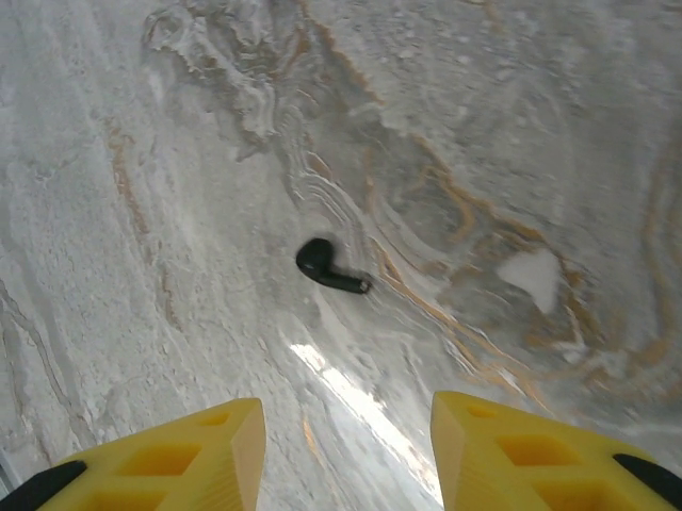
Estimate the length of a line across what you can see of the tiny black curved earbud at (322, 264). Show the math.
Real size ≈ 2.7 cm
Endpoints: (304, 245), (350, 292)
Apparent size = √((350 − 304)² + (292 − 245)²) = 66 px
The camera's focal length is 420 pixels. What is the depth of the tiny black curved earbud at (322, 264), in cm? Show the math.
Depth = focal length × real size ÷ apparent size = 420 × 2.7 ÷ 66 = 17.2 cm
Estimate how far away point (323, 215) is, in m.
0.175
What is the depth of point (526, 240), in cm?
14.4
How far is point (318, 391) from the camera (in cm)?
17.6
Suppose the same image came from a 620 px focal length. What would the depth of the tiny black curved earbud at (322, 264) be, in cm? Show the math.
Depth = focal length × real size ÷ apparent size = 620 × 2.7 ÷ 66 = 25.4 cm
